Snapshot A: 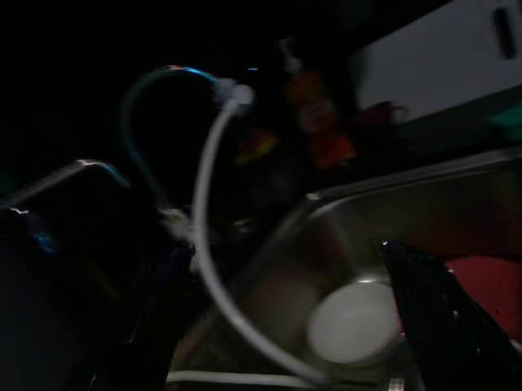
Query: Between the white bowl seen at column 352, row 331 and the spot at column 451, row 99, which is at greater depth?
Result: The spot at column 451, row 99
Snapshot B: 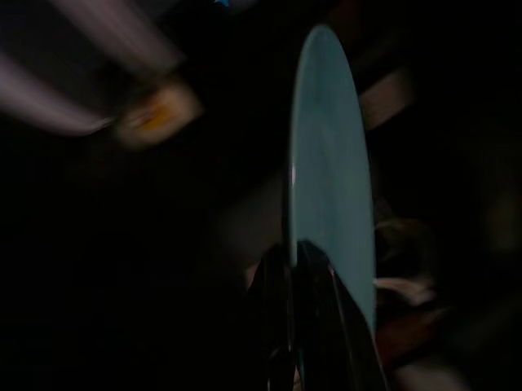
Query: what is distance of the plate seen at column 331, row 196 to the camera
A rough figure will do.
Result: 20 centimeters
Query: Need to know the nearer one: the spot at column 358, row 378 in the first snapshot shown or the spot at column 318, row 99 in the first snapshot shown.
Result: The spot at column 358, row 378 in the first snapshot shown
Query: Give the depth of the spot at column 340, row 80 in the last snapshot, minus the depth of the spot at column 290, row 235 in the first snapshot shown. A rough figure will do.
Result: -35 centimeters
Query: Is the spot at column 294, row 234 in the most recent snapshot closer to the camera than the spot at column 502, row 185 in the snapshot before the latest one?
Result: Yep
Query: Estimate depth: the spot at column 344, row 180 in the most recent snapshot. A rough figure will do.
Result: 22 centimeters
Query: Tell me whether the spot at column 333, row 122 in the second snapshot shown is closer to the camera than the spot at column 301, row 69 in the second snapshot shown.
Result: Nope
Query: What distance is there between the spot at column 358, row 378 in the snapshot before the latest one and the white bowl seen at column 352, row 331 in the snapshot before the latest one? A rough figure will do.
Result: 8 centimeters
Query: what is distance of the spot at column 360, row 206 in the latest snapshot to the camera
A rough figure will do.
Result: 24 centimeters
